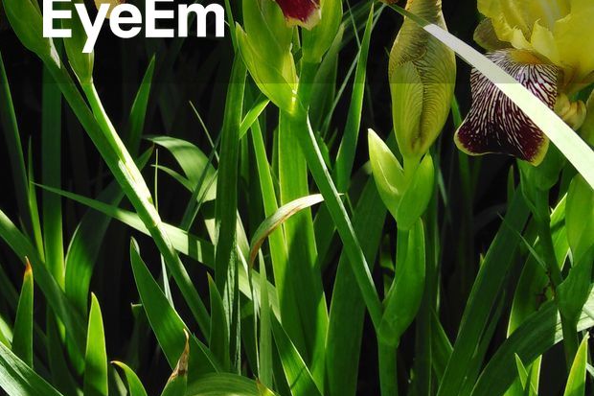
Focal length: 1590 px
Prompt: What's the depth of the green flower stem at pixel (129, 182) in this frame, in centimeters?
Response: ~55.4 cm

